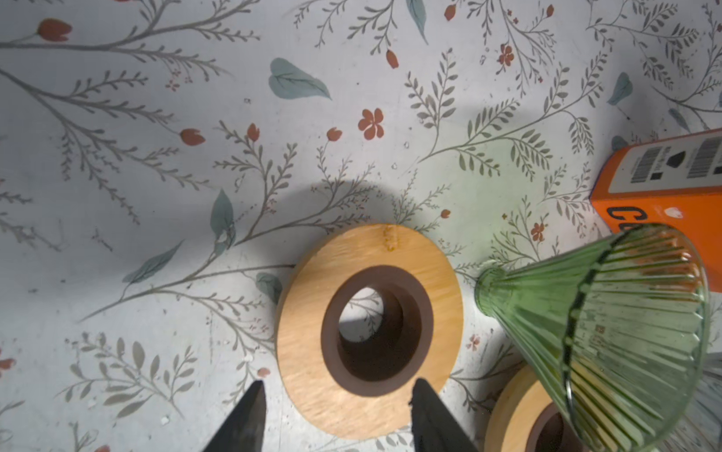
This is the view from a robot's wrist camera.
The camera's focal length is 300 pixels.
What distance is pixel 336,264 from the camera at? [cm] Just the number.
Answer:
13.7
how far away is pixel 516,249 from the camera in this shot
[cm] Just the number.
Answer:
21.5
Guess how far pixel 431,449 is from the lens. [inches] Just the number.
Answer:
3.0
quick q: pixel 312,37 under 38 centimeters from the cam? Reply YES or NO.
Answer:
YES.
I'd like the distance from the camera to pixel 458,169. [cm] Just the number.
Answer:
19.3
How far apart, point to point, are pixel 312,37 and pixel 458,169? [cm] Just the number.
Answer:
11.1
